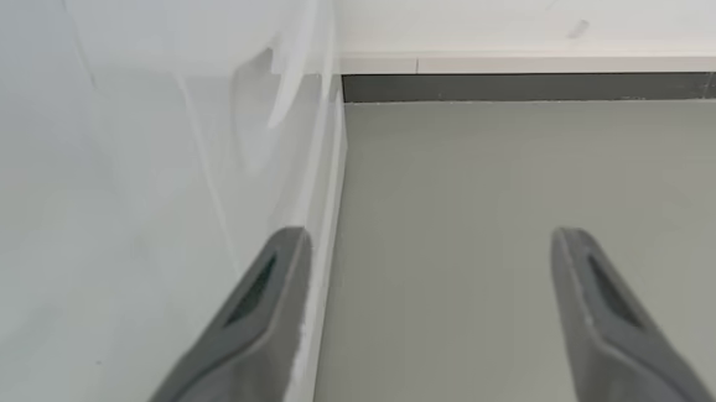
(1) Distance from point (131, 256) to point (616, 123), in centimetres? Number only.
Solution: 71.8
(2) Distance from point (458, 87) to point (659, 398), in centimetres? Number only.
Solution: 78.8
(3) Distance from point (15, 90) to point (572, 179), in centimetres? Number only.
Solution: 64.3
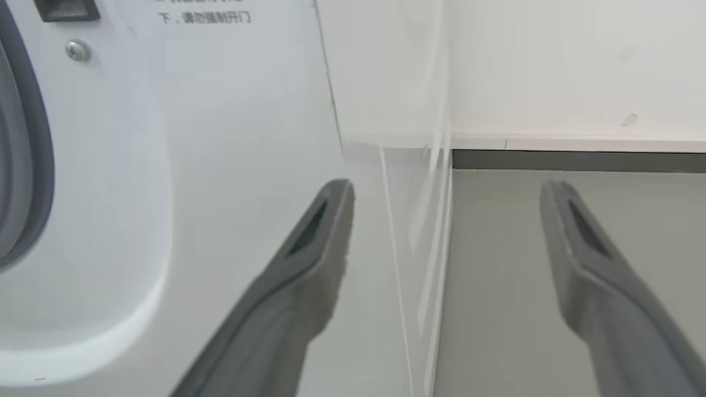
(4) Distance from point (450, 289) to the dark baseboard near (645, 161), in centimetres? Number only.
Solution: 42.8
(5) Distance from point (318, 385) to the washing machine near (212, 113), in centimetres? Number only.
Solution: 17.5
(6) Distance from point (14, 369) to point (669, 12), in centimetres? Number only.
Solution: 82.6
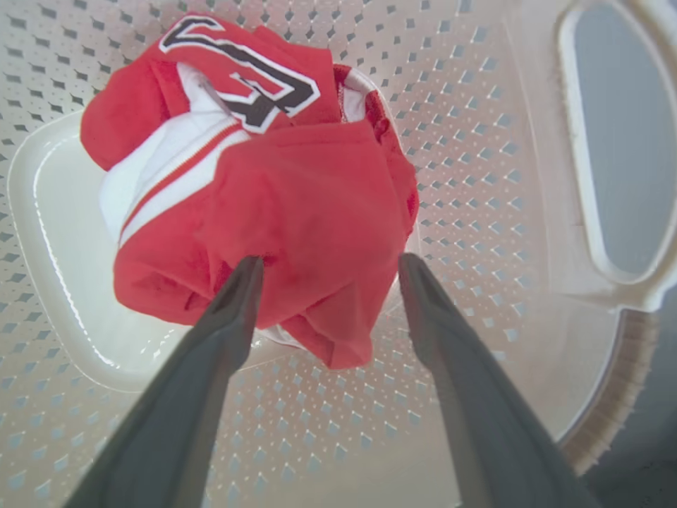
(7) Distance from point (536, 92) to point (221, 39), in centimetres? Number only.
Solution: 14.0
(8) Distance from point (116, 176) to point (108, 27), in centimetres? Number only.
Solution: 6.7
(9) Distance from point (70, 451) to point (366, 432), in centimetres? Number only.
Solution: 15.2
